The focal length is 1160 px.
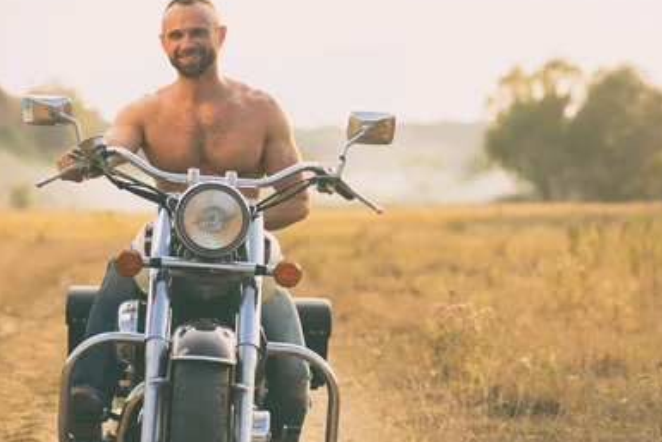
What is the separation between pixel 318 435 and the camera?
716 cm

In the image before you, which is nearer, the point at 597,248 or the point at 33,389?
the point at 33,389

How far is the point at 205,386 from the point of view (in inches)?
156

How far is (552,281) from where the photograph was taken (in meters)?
11.3

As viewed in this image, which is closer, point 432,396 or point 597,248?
point 432,396

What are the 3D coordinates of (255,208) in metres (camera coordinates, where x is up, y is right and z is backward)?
(0.04, -0.28, -4.31)

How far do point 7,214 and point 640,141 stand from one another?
33519mm

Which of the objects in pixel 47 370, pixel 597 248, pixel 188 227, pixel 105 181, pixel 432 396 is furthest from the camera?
pixel 597 248

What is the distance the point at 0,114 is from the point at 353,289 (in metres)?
33.1

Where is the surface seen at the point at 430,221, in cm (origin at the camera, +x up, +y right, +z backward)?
(0, 313, -3628)

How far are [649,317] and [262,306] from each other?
25.8ft

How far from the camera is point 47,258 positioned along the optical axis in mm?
22597

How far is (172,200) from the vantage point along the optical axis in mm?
4333

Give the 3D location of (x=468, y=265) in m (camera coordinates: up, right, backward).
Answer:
(-0.70, 2.17, -18.12)

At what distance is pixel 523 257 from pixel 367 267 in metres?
2.56

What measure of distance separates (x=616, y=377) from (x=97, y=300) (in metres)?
4.99

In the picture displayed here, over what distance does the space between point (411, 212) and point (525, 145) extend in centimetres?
2555

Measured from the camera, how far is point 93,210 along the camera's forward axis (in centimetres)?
4091

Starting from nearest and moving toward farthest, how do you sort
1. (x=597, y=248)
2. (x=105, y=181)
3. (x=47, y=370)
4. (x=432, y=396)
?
(x=105, y=181)
(x=432, y=396)
(x=47, y=370)
(x=597, y=248)

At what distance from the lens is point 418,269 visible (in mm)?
18200

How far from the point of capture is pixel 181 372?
13.0 ft

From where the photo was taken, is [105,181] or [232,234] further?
[105,181]

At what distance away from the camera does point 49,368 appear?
991cm
